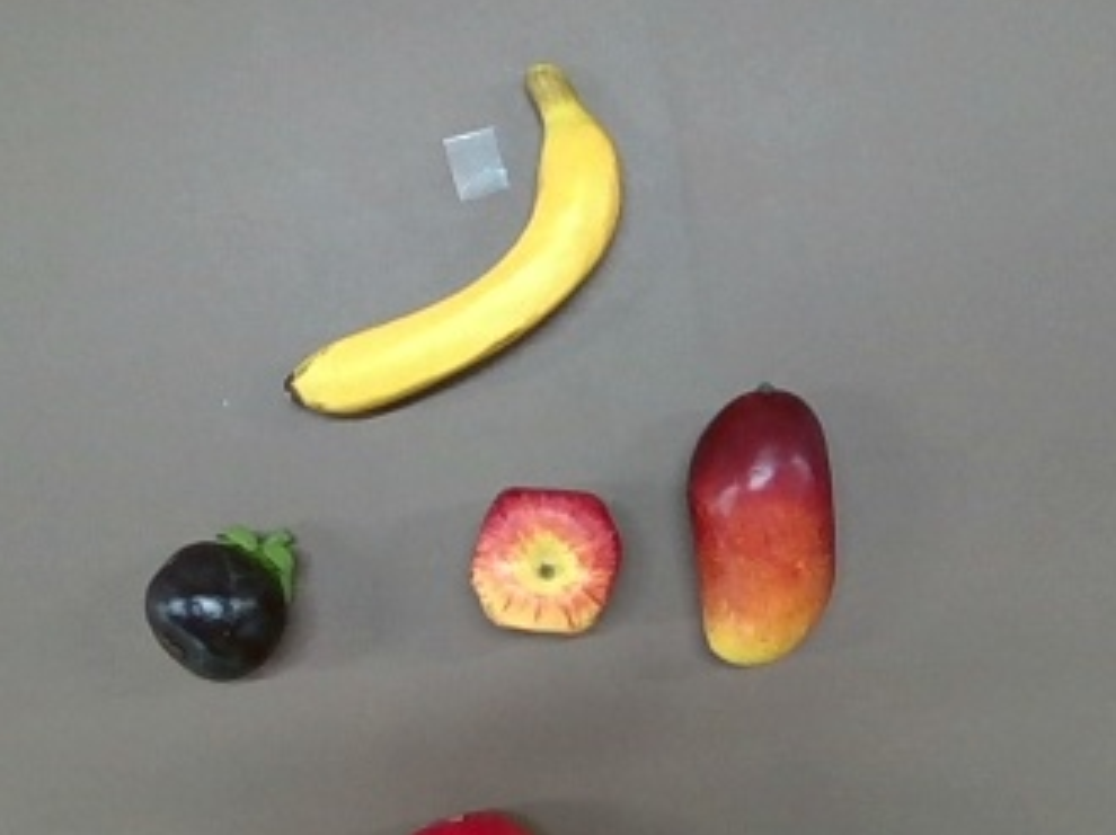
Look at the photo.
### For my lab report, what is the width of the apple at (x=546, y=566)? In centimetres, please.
Probably around 6.2 centimetres.

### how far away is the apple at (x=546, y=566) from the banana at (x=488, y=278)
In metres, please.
About 0.129 metres.

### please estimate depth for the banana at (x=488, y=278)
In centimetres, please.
I'd say 57.9 centimetres.

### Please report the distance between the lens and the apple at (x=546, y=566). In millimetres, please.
I'd say 557 millimetres.

